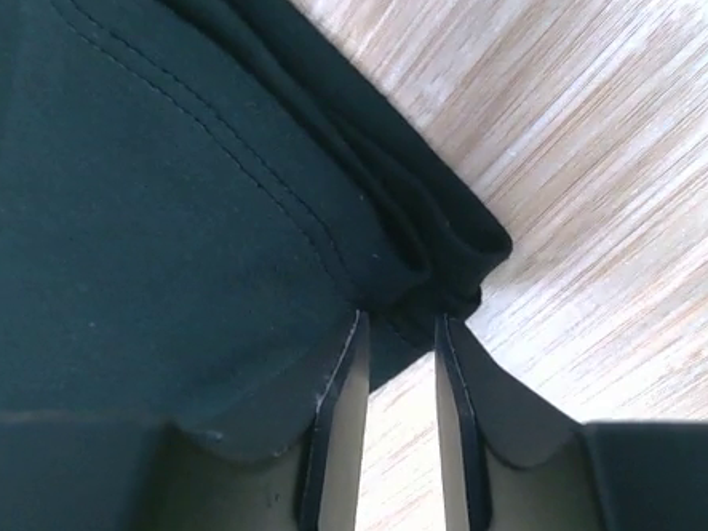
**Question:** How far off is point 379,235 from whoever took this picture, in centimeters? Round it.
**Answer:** 16 cm

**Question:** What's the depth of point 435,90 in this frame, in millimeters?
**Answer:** 141 mm

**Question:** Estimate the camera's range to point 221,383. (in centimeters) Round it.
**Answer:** 20 cm

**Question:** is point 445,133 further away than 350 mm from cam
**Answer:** no

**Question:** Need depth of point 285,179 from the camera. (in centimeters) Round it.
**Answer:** 16 cm

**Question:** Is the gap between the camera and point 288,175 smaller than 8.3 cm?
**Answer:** no

